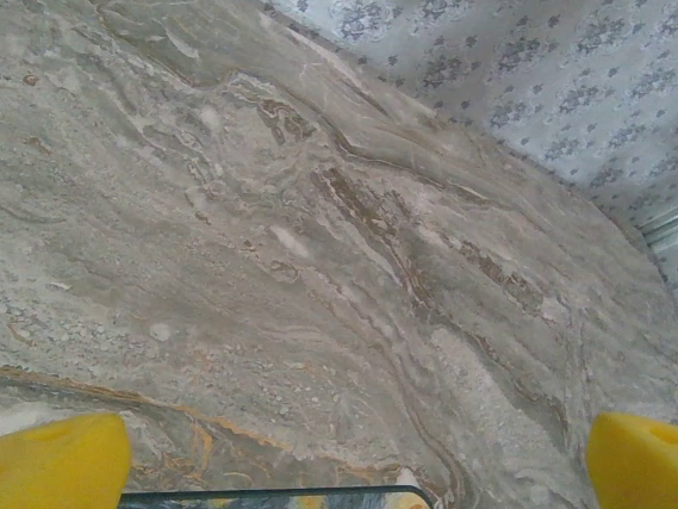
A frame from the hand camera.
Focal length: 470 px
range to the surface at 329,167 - 15.8 in
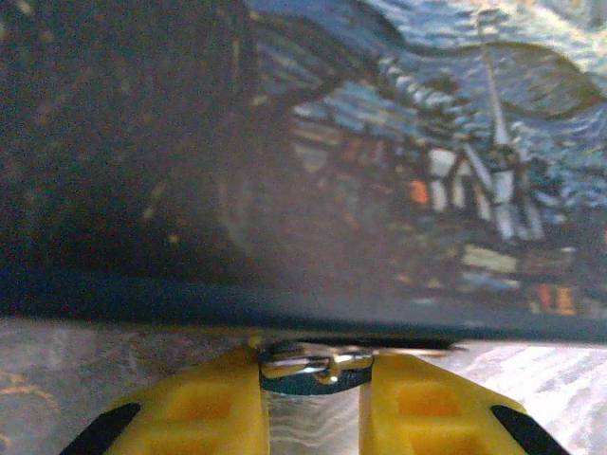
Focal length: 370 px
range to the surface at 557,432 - 5.4 in
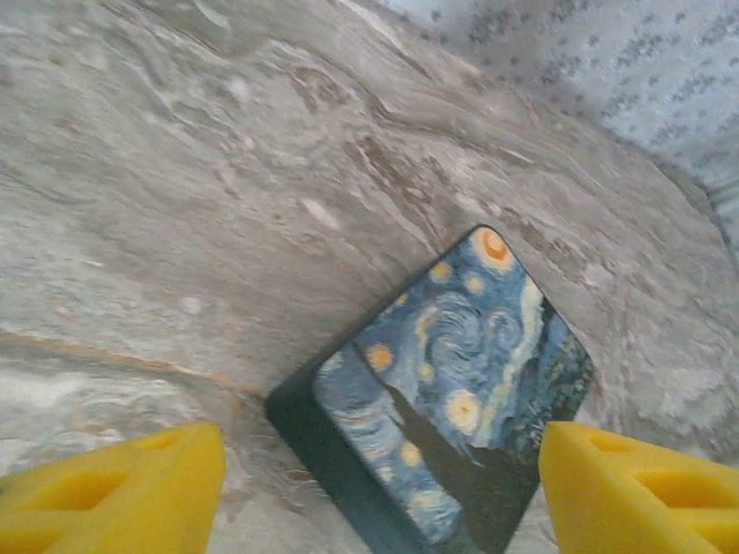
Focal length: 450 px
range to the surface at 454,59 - 19.6 in
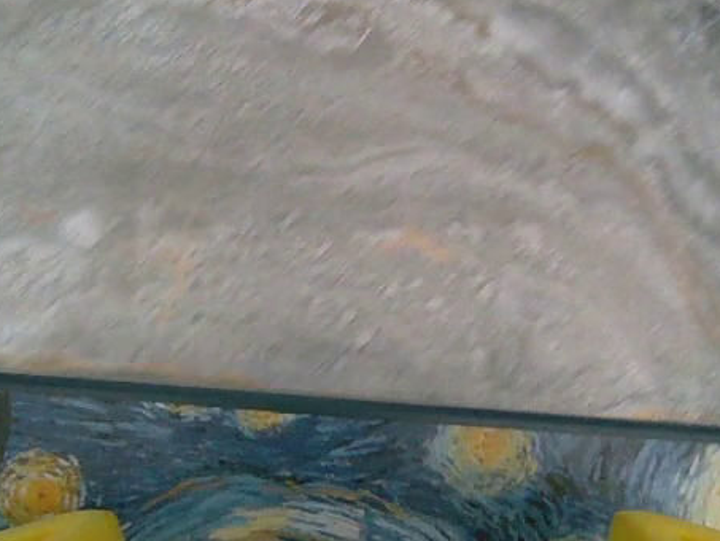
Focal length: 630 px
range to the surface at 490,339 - 7.0 in
